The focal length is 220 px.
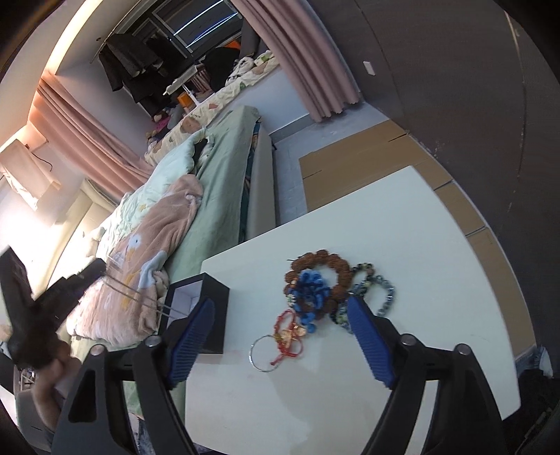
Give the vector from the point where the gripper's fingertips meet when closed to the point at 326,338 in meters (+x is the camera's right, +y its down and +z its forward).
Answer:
(0.052, 0.077, 0.096)

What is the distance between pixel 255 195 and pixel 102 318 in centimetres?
75.9

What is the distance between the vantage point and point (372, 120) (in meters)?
1.19

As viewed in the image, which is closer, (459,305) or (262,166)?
(459,305)

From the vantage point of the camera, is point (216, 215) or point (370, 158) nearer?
point (216, 215)

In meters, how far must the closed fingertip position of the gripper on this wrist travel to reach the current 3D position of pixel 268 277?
0.20

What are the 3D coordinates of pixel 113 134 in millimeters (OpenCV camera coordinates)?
(-1615, -1018, 1436)

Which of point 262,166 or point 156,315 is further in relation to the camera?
point 262,166

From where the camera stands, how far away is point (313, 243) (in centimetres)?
31.7

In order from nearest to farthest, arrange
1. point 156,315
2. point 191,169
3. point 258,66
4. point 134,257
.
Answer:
point 156,315
point 134,257
point 191,169
point 258,66

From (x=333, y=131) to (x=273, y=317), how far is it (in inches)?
56.93

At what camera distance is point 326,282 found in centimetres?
26.3

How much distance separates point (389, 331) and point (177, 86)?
2036 millimetres

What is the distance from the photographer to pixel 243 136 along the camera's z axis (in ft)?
3.38

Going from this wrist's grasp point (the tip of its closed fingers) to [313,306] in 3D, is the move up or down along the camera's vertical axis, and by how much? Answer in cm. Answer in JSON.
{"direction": "down", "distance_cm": 3.7}

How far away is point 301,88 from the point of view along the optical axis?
1220mm

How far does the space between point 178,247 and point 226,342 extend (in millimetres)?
375

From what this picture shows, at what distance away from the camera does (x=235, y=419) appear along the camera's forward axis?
0.21 m

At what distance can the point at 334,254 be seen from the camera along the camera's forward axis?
0.877 ft

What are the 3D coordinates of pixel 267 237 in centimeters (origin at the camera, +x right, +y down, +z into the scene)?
(-2.1, -0.4, 38.0)

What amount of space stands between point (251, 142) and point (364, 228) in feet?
3.36

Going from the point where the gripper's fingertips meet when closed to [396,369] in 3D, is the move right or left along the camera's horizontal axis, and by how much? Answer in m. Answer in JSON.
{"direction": "right", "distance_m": 0.041}

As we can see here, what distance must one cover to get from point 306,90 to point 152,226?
1.34 m

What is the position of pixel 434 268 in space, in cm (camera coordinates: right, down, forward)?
(17.2, 3.2, 19.3)

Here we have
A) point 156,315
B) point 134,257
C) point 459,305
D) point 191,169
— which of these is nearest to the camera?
point 459,305

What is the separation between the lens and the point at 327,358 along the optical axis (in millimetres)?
210

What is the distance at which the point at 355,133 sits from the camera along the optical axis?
3.957 feet
